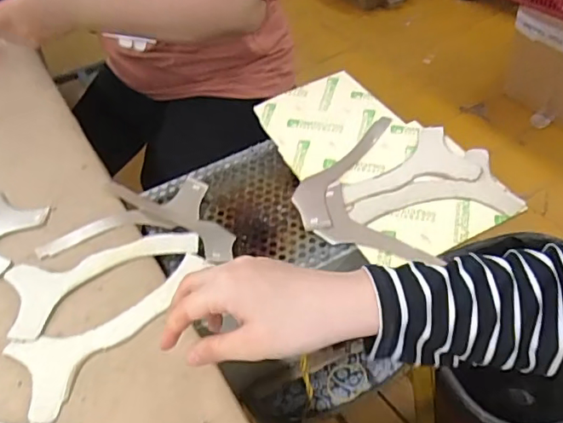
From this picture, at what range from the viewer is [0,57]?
834mm

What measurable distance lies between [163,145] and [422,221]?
0.577 metres

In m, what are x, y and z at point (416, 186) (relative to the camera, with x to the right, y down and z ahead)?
(0.145, -0.027, 0.569)

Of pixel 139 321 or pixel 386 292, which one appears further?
pixel 139 321

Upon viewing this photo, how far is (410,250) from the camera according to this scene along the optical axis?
517mm

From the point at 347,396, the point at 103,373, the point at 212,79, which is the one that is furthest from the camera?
the point at 212,79

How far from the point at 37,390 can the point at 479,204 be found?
1.451ft

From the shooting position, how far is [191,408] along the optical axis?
415 mm

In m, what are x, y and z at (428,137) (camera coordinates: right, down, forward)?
(0.171, -0.086, 0.614)

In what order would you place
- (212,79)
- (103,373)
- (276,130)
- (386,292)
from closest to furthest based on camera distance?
(386,292), (103,373), (276,130), (212,79)

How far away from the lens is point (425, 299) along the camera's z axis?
0.342 m

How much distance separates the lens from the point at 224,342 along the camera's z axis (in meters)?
0.361

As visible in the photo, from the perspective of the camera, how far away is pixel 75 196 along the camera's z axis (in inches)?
23.59

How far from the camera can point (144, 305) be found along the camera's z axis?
0.484m

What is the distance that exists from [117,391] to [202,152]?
587 millimetres

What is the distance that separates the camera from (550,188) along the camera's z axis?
1563 millimetres

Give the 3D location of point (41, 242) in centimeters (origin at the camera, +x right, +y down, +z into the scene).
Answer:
(-25.3, 3.2, 56.4)

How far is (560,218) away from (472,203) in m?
1.060

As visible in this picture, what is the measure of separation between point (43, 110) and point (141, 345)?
419 millimetres

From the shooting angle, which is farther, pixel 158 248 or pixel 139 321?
pixel 158 248

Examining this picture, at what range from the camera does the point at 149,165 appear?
1.030 meters

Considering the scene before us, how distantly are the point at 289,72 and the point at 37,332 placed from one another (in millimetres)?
630
